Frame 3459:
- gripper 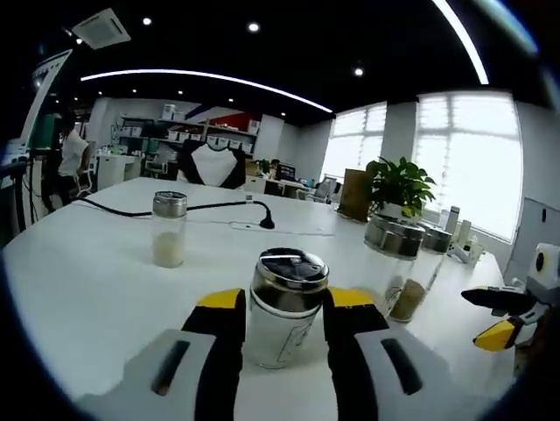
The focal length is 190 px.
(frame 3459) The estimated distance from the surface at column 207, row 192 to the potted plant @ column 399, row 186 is 0.863m.
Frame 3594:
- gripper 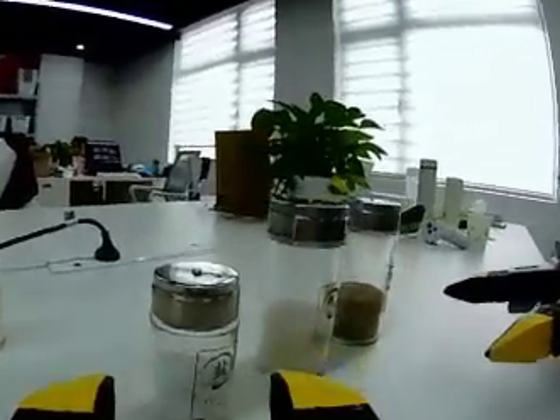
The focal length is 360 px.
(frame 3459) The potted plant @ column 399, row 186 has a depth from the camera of 0.731m.
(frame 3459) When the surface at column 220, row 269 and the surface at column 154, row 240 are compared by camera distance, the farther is the surface at column 220, row 269.
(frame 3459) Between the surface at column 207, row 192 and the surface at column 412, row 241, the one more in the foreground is the surface at column 412, row 241.
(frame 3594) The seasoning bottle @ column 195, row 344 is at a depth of 0.150m.
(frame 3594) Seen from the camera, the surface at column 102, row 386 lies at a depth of 0.089m.
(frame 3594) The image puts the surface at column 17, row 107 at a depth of 3.753m.
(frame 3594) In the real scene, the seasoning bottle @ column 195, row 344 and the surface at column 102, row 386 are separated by 0.064m, point to point.
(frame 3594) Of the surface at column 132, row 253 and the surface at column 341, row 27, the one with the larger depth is the surface at column 341, row 27.
